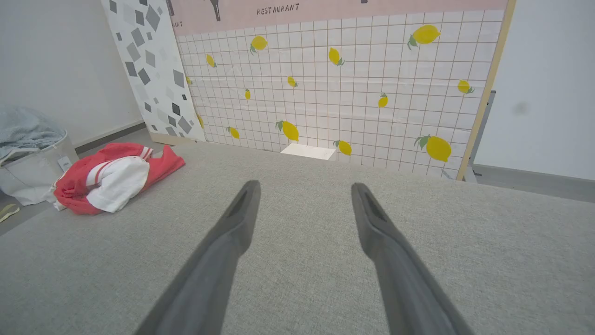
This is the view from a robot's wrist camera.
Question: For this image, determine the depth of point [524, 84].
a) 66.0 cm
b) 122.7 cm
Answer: a

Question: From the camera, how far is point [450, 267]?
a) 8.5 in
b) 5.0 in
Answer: a

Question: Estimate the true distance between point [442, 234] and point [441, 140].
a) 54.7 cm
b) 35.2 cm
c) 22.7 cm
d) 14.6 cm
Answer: a

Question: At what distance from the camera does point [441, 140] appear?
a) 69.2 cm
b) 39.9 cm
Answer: a

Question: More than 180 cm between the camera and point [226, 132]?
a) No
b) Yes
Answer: a

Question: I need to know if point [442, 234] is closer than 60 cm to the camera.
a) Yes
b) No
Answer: a

